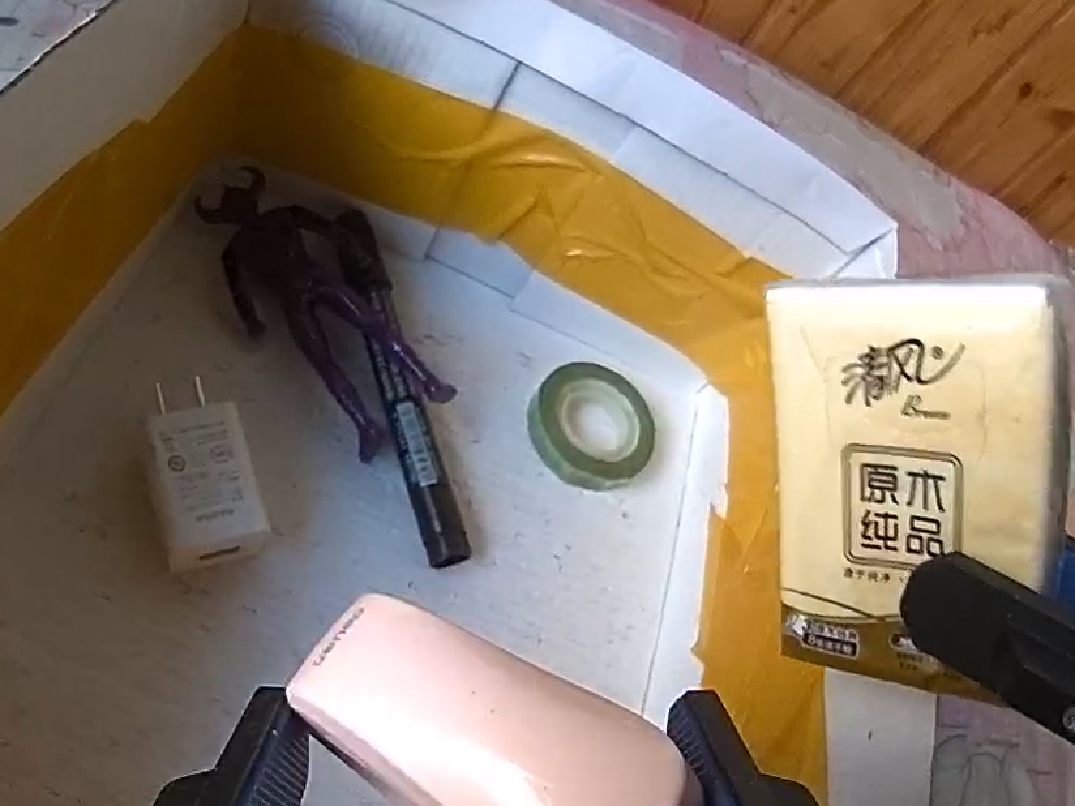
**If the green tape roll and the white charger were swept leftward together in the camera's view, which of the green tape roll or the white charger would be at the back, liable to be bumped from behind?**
the green tape roll

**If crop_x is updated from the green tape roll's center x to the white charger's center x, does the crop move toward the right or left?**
left

